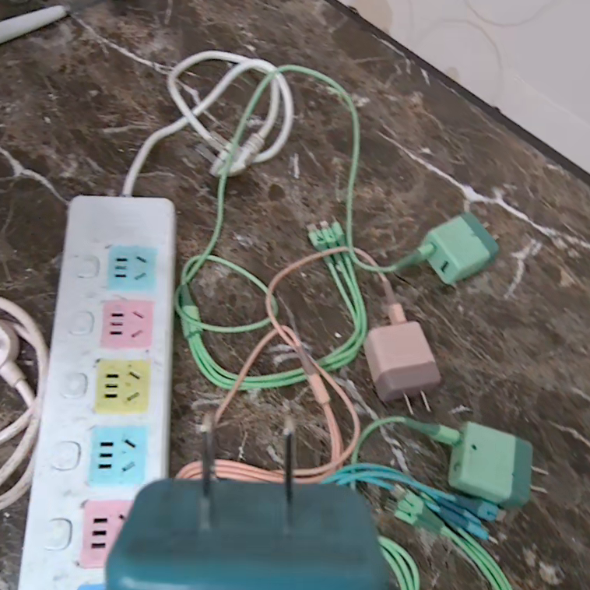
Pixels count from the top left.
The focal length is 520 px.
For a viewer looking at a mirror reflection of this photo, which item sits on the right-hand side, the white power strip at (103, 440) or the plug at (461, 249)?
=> the white power strip
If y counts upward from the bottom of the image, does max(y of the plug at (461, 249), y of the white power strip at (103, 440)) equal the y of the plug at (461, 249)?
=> yes
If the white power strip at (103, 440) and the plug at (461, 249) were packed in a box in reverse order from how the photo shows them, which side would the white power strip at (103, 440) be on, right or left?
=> right
